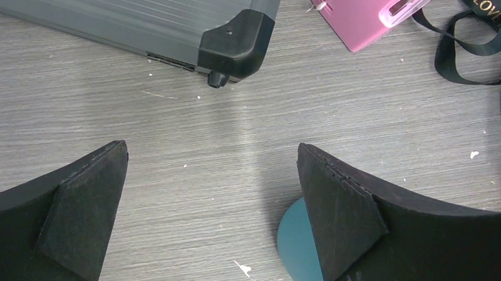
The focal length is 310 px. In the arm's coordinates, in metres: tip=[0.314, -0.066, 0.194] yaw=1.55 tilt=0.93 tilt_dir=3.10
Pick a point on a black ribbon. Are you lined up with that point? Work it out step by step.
Black ribbon: pixel (497, 10)
Spot straight below the gripper: (207, 136)
Gap right in the picture: about 0.306 m
Gap up in the picture: about 0.133 m
Picture right, in the arm's axes = (cos(yaw), sin(yaw)) = (cos(1.55), sin(1.55)) = (0.021, 1.000)
Picture up, in the arm's axes = (-sin(yaw), cos(yaw)) = (-1.000, 0.021)
Move = gap right * picture right + gap up * picture up = 0.306 * (0.021, 1.000) + 0.133 * (-1.000, 0.021) = (-0.127, 0.309) m
Goal = tip + move = (0.314, -0.066) + (-0.127, 0.309) = (0.187, 0.243) m
Length of the move = sqrt((-0.127)^2 + 0.309^2) = 0.334 m
Lined up (within 0.02 m)? 0.334 >= 0.02, so no
